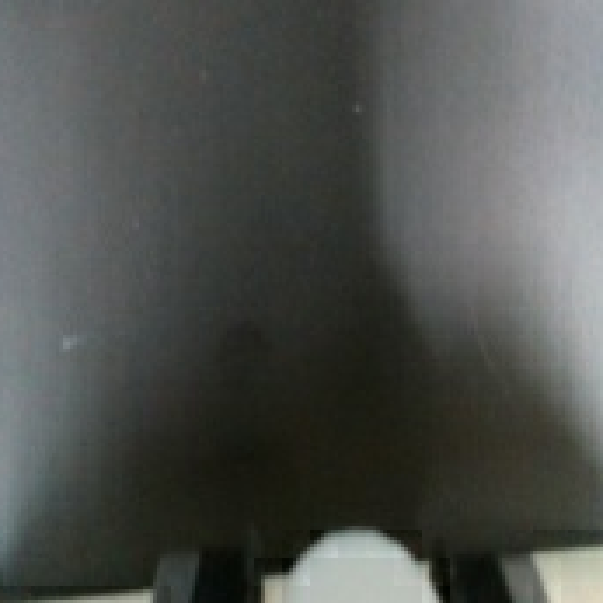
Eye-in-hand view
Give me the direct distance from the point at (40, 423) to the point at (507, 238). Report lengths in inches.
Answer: 2.9 in
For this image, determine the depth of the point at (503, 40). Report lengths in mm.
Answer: 72 mm
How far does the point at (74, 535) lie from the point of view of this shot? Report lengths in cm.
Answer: 9.4 cm
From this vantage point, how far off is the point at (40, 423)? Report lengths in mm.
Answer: 86 mm
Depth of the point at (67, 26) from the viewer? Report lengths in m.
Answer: 0.068 m
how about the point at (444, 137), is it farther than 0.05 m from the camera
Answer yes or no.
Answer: yes
